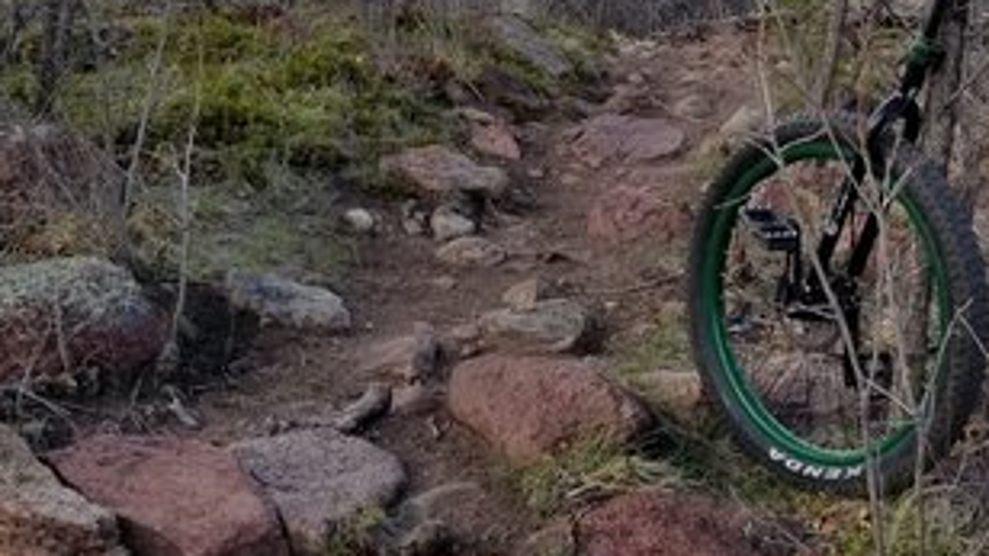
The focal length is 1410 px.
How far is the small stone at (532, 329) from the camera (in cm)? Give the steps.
Endpoints: (479, 325), (598, 325)
Real size ≈ 34.3 cm
Size in the image = 598 - 479 = 119 px
Depth = focal length × real size / size in the image = 1410 × 34.3 / 119 = 406.4 cm
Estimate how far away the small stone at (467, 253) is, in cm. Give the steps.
Endpoints: (436, 250), (506, 252)
Real size ≈ 25.7 cm
Size in the image = √((506 - 436)² + (252 - 250)²) = 70 px
Depth = focal length × real size / size in the image = 1410 × 25.7 / 70 = 517.7 cm
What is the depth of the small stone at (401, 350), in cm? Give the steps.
Endpoints: (363, 371), (439, 336)
Real size ≈ 23.4 cm
Size in the image = √((439 - 363)² + (371 - 336)²) = 84 px
Depth = focal length × real size / size in the image = 1410 × 23.4 / 84 = 392.8 cm
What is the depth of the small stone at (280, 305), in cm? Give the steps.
Endpoints: (225, 282), (352, 324)
Real size ≈ 40.7 cm
Size in the image = √((352 - 225)² + (324 - 282)²) = 134 px
Depth = focal length × real size / size in the image = 1410 × 40.7 / 134 = 428.3 cm
